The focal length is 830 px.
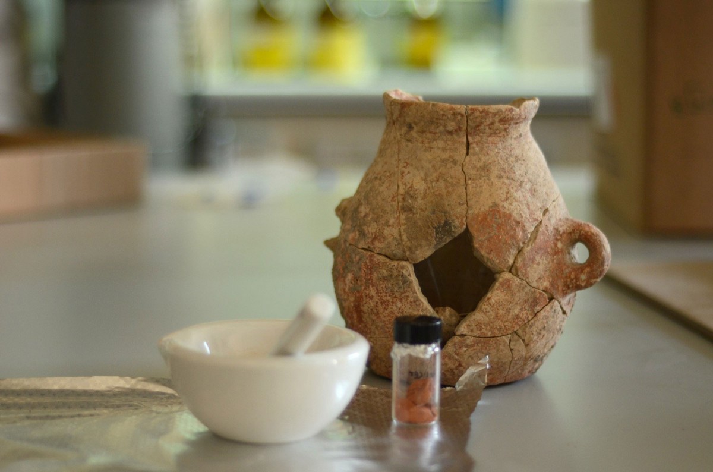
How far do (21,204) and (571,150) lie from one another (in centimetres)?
194

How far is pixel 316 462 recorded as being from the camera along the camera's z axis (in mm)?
458

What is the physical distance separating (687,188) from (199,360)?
92cm

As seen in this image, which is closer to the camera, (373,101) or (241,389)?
(241,389)

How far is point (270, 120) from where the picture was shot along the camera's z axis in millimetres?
2736

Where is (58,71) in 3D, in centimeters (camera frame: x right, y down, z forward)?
(-80, -44, 224)

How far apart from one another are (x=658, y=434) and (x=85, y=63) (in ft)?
6.09

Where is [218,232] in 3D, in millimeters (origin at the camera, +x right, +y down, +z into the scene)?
(-231, -5, 1394)

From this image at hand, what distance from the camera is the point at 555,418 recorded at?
1.78ft

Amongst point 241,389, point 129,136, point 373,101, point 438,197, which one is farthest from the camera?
point 373,101

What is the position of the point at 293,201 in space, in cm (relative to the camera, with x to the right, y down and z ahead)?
(-13, -7, 176)

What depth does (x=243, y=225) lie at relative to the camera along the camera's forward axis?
148cm

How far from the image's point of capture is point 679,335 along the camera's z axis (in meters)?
0.76

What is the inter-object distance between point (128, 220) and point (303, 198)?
0.42 meters

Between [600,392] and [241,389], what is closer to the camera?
[241,389]

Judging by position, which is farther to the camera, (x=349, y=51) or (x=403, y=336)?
(x=349, y=51)

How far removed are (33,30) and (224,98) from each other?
60cm

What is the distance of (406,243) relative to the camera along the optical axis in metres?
0.56

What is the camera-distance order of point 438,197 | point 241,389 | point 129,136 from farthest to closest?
point 129,136 > point 438,197 > point 241,389

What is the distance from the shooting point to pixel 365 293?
22.8 inches

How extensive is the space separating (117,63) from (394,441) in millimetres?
1788

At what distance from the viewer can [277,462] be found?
1.50ft

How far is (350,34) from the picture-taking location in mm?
2715
